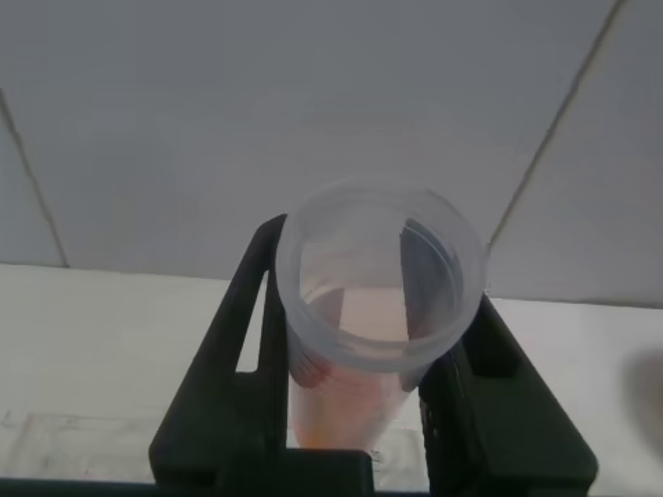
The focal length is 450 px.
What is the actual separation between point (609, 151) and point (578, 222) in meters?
0.074

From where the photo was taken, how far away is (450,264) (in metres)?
0.097

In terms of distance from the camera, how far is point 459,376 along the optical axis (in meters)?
0.078

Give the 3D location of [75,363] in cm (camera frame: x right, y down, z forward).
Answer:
(-21.1, 9.5, 35.6)

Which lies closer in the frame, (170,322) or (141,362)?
(141,362)

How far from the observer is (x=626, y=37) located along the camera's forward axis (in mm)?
297

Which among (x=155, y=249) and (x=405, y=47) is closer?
(x=405, y=47)

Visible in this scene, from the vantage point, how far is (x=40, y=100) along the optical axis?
12.04 inches

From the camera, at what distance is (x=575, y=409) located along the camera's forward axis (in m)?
0.394

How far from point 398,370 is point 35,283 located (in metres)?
0.438

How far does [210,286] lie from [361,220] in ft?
1.160

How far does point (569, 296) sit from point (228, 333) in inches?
18.99

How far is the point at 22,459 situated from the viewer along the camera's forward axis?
300 mm

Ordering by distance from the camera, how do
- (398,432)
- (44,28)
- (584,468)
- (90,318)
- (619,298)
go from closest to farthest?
1. (584,468)
2. (44,28)
3. (398,432)
4. (90,318)
5. (619,298)

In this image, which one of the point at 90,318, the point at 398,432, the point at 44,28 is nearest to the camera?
the point at 44,28

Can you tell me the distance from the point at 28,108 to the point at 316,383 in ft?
1.087

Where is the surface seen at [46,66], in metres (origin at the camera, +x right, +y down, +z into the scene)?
(-0.191, -0.122, 0.290)

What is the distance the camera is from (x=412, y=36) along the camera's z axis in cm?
29.0

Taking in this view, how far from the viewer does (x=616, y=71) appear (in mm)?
312

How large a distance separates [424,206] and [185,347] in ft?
1.092

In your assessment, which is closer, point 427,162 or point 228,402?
point 228,402

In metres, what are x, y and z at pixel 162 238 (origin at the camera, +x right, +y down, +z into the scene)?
(-0.155, -0.009, 0.402)

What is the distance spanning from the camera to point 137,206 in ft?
1.234
